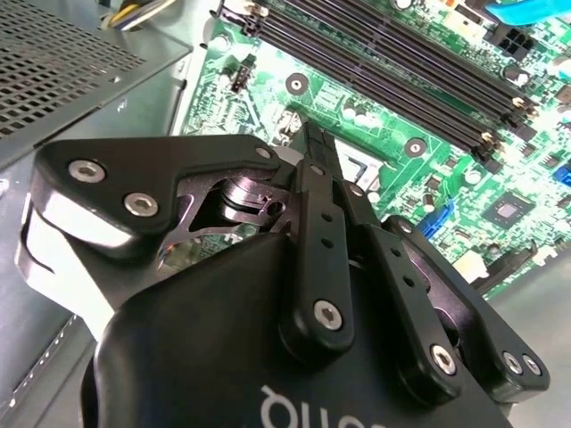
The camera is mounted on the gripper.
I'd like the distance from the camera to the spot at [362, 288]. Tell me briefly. The distance between the lens and the spot at [362, 288] is 9.6 cm.
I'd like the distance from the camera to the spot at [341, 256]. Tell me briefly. The distance between the lens and the spot at [341, 256] is 9.0 cm.
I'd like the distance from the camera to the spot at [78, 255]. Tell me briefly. The distance between the lens and the spot at [78, 255] is 7.4 cm.
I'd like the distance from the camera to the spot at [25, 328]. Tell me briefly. The distance between the lens and the spot at [25, 328] is 14.3 cm.
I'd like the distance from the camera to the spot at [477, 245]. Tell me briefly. The distance between the lens and the spot at [477, 245] is 23.3 cm.
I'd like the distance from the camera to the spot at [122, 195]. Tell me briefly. The distance between the lens and the spot at [122, 195] is 7.8 cm.
